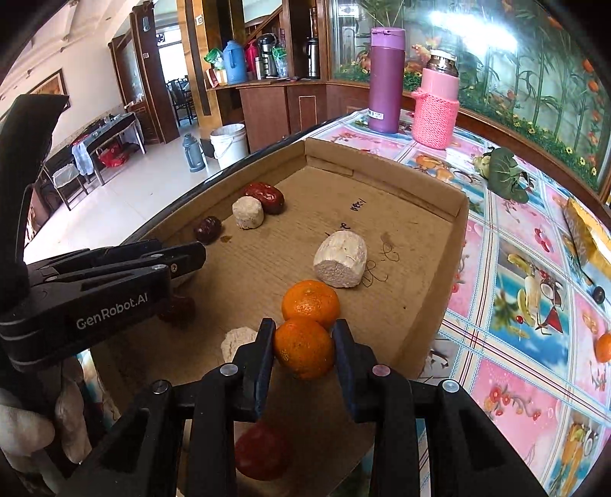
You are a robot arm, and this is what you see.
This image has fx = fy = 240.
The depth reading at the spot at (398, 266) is 173mm.
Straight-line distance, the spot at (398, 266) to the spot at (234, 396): 150mm.
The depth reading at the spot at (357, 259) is 142mm.
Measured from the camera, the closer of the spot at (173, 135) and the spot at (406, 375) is the spot at (406, 375).
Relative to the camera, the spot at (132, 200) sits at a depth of 1764mm.
